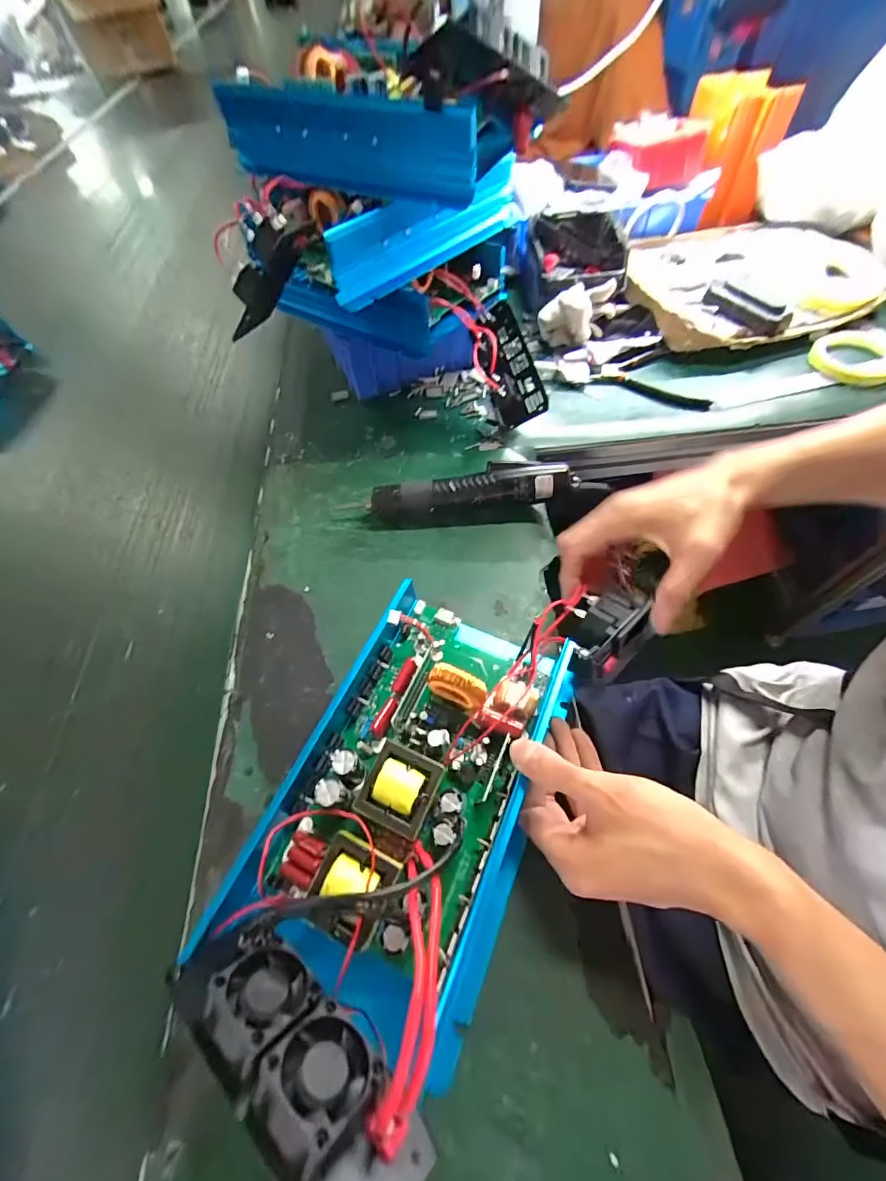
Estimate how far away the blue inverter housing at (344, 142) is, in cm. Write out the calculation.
Edge pixels: (225, 124), (477, 159)
Real size: about 21.9 cm
Size in pixels = sqrt((477 - 225)^2 + (159 - 124)^2) = 254 px
Focal length: about 430 px
Depth = focal length * real size / size in pixels = 430 * 21.9 / 254 = 37.1 cm
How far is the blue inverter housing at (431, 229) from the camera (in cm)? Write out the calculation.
Edge pixels: (331, 274), (513, 195)
Real size: about 19.8 cm
Size in pixels = sqrt((513 - 331)^2 + (274 - 195)^2) = 198 px
Depth = focal length * real size / size in pixels = 430 * 19.8 / 198 = 43.0 cm
